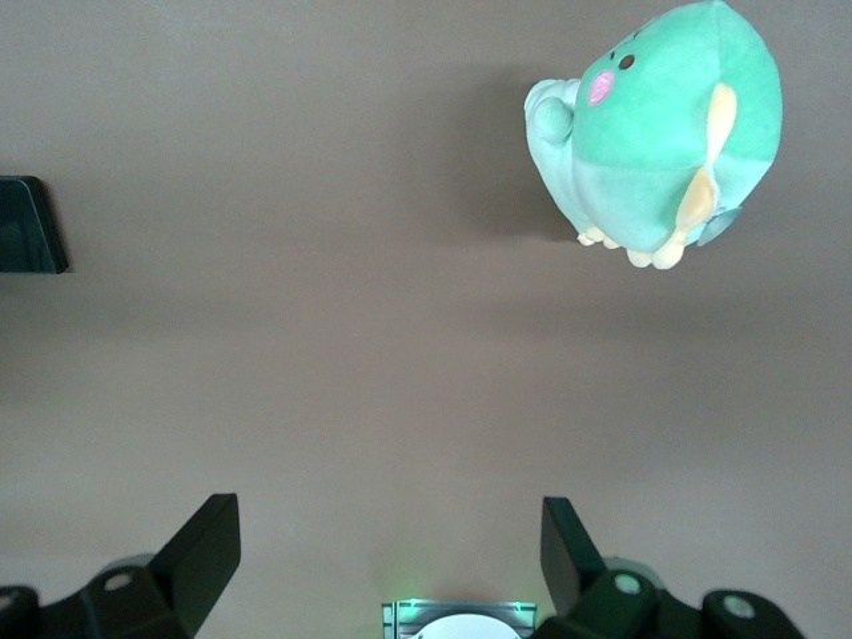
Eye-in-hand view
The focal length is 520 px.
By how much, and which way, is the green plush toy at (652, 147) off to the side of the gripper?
0.123 m right
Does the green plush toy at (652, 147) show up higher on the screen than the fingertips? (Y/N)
Y
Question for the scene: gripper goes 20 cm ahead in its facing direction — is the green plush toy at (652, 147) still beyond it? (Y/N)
N
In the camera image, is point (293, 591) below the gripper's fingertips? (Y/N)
Y
